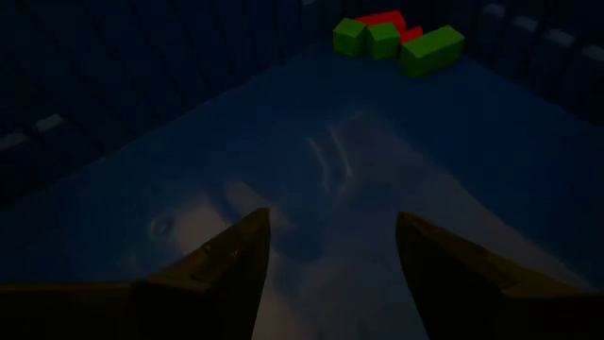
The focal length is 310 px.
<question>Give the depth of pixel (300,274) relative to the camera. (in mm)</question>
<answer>237</answer>
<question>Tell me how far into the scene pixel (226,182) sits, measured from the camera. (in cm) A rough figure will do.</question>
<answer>29</answer>
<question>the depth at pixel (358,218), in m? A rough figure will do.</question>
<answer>0.26</answer>
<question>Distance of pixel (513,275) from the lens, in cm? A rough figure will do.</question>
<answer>6</answer>
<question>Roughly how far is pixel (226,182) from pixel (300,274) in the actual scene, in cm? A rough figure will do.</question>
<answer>11</answer>
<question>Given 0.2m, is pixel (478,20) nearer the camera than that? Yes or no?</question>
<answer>no</answer>
